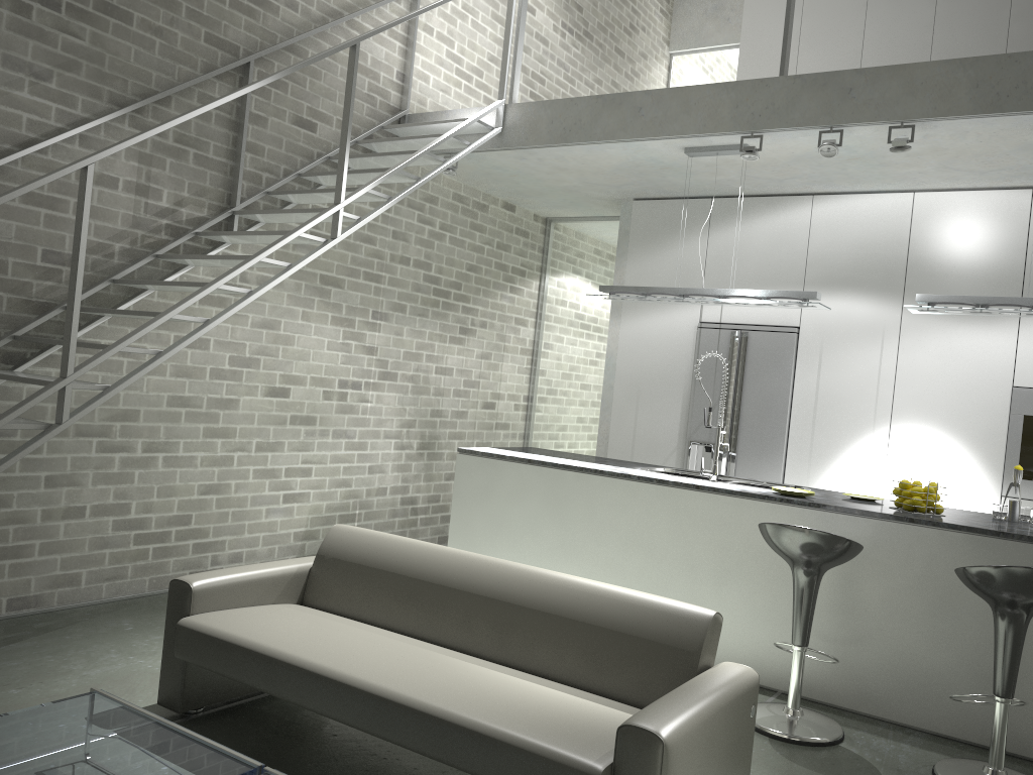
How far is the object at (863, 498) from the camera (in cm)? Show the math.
Opposite edges: (844, 495), (882, 499)
Actual size ≈ 20.9 cm
Size in the image = √((882 − 844)² + (499 − 495)²) = 38 px
Focal length ≈ 890 px
Distance from the camera = focal length × actual size ÷ size in the image = 890 × 20.9 ÷ 38 = 489.5 cm
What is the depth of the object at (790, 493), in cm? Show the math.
Opposite edges: (772, 491), (814, 494)
Actual size ≈ 21.8 cm
Size in the image = √((814 − 772)² + (494 − 491)²) = 42 px
Distance from the camera = focal length × actual size ÷ size in the image = 890 × 21.8 ÷ 42 = 462.0 cm
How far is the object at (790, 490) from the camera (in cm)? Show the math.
Opposite edges: (771, 488), (814, 492)
Actual size ≈ 22.5 cm
Size in the image = √((814 − 771)² + (492 − 488)²) = 43 px
Distance from the camera = focal length × actual size ÷ size in the image = 890 × 22.5 ÷ 43 = 465.7 cm
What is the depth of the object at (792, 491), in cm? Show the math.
Opposite edges: (771, 489), (813, 494)
Actual size ≈ 22.2 cm
Size in the image = √((813 − 771)² + (494 − 489)²) = 42 px
Distance from the camera = focal length × actual size ÷ size in the image = 890 × 22.2 ÷ 42 = 470.4 cm
